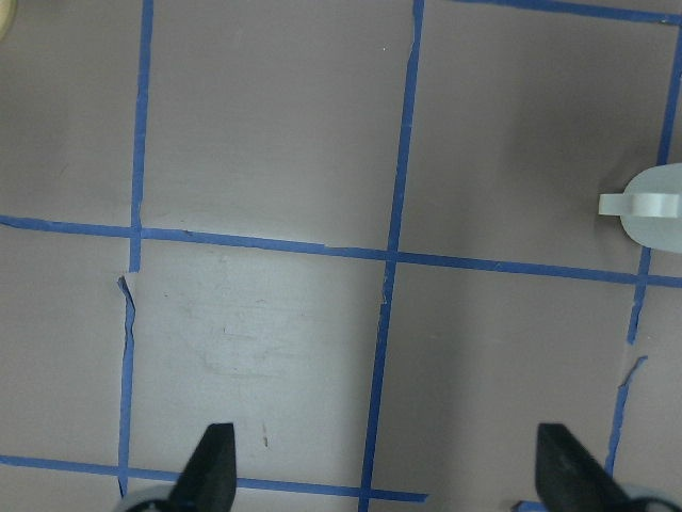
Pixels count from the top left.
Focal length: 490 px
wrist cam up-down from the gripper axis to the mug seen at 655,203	74 millimetres up
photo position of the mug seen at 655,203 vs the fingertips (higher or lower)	higher
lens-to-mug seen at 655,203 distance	375 millimetres
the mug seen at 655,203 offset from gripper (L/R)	223 millimetres right
